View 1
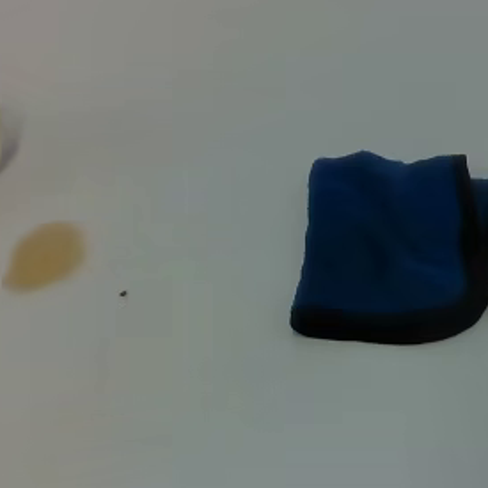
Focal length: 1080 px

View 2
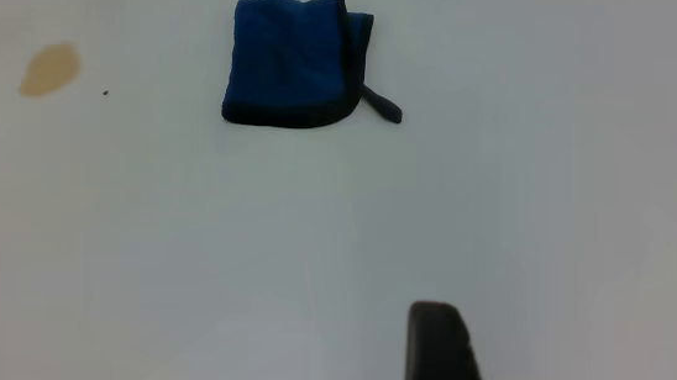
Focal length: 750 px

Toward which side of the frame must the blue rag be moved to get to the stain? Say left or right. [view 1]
left

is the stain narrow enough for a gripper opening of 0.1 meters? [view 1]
yep

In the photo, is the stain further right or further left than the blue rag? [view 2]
left

